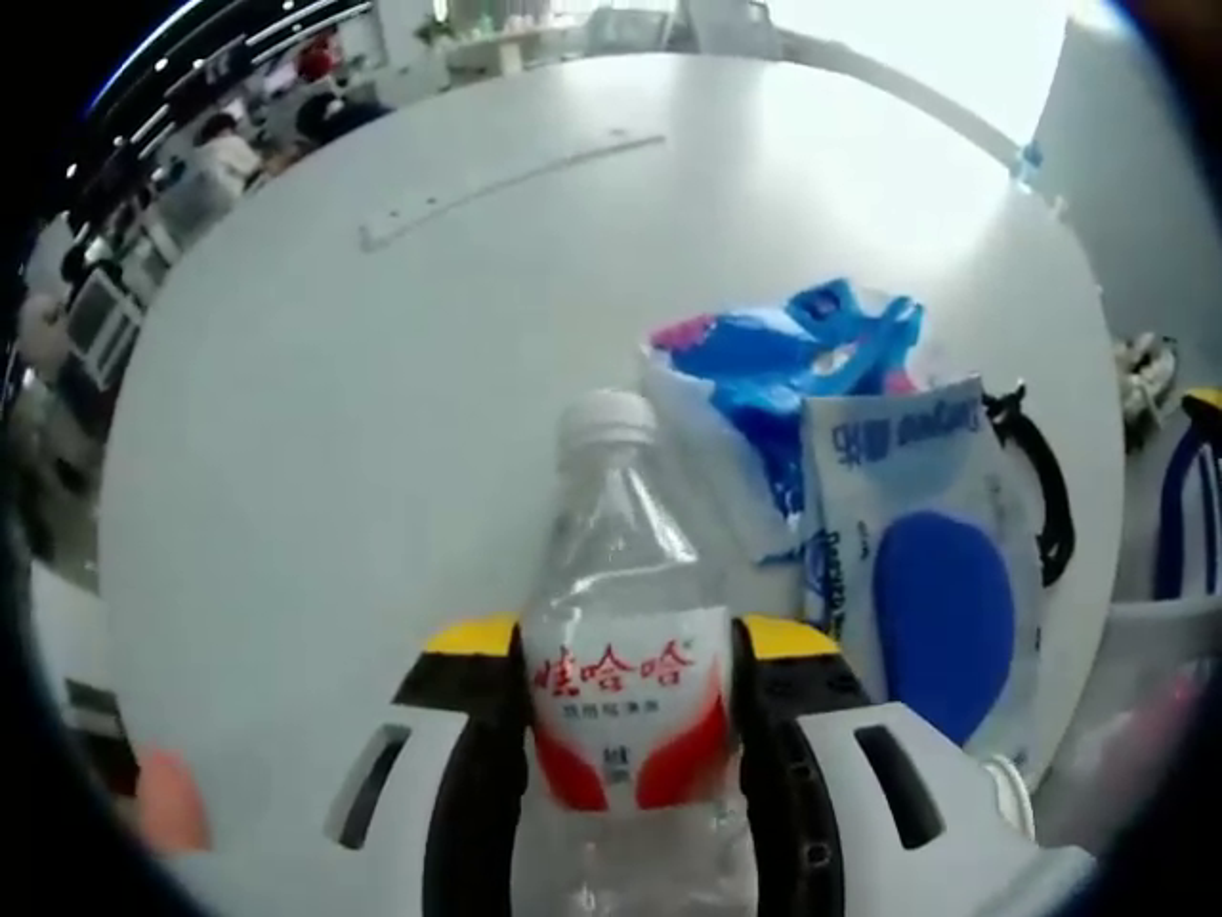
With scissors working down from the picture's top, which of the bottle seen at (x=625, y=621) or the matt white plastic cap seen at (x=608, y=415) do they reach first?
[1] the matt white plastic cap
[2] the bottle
1
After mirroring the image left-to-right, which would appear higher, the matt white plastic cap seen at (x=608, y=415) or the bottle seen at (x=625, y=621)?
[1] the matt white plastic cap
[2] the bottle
1
